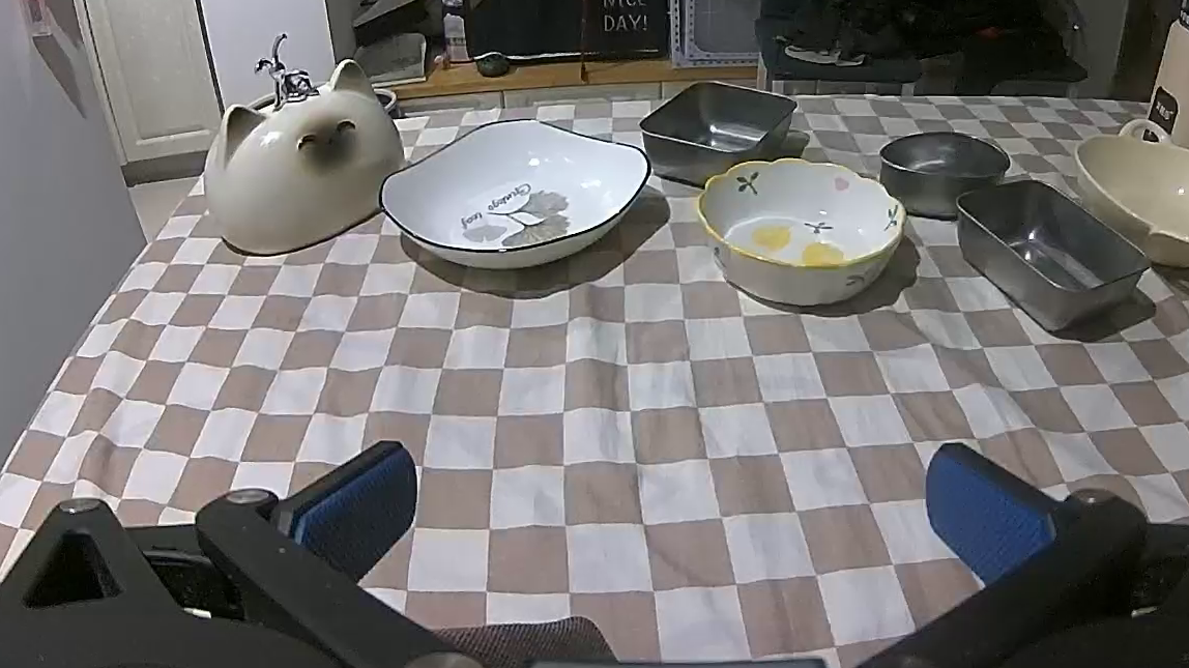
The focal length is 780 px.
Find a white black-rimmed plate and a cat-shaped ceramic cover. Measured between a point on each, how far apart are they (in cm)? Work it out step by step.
White black-rimmed plate: pixel (516, 193), depth ≈ 62.8 cm
Cat-shaped ceramic cover: pixel (309, 172), depth ≈ 53.9 cm
Offset in the image plane ≈ 14.7 cm
Depth offset = 62.8 − 53.9 = 8.9 cm
Distance = √(offset in the image plane² + depth offset²) = √(14.7² + 8.9²) = 17.2 cm
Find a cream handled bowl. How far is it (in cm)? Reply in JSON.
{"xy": [1163, 198], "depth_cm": 60.7}
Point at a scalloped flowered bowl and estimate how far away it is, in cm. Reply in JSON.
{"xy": [801, 229], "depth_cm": 57.2}
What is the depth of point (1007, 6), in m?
1.935
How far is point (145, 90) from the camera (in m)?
2.071
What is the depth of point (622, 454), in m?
0.396
